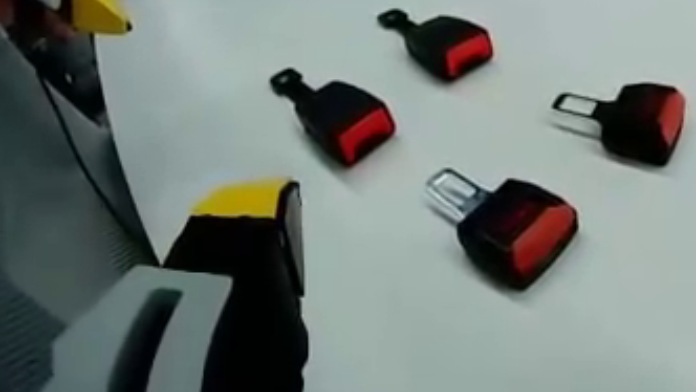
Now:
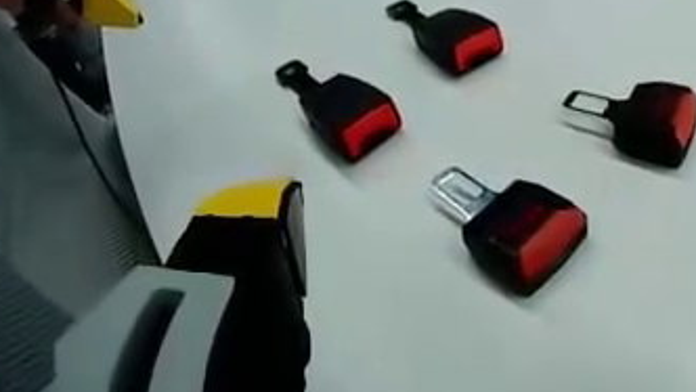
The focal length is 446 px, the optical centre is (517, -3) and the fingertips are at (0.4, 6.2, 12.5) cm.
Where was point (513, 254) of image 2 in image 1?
[506, 249]
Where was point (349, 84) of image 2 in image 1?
[343, 91]
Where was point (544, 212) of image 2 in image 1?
[535, 209]
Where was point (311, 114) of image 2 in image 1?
[306, 120]
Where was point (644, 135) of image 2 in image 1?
[631, 134]
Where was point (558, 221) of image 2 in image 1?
[549, 217]
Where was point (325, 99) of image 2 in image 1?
[320, 105]
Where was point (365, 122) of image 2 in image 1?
[360, 127]
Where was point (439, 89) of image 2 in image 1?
[431, 94]
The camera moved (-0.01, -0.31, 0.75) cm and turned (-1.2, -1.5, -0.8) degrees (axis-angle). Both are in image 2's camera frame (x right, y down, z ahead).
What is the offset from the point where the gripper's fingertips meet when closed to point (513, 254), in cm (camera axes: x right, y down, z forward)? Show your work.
Same point in image 1: (506, 249)
Lens distortion: noticeable, but triangulation still works here
With the camera's turn undone = (506, 249) rotated by (1.2, 1.5, 0.8) degrees = (514, 237)
Parallax in y = 237 − 254 = -17 px
Pixels from centre = 237 − (-3) = 240 px
Depth = (focal length × move down − pixels from centre × move ahead) ÷ parallax = (446 × (-0.31) − 240 × 0.75) ÷ (-17) = (-138.26 − 180) ÷ (-17) = -318.26 ÷ (-17) = 18.7 cm
Right of the camera ≈ -0.2 cm
Down from the camera ≈ 12.3 cm
Offset = (right, down, depth) − fingertips = (-0.2, 12.3, 18.7) − (0.4, 6.2, 12.5) = (-0.6, 6.1, 6.2) cm
Is that point where the fingertips would close? no
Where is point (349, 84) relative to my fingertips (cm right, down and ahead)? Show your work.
Same point in image 1: (343, 91)
Lens distortion: too large to triangulate
Depth by eye ≈ 31.3 cm
Right of the camera ≈ -12.7 cm
Down from the camera ≈ 6.6 cm
Offset = (right, down, depth) − fingertips = (-12.7, 6.6, 31.3) − (0.4, 6.2, 12.5) = (-13.1, 0.4, 18.8) cm
Is that point where the fingertips would close? no
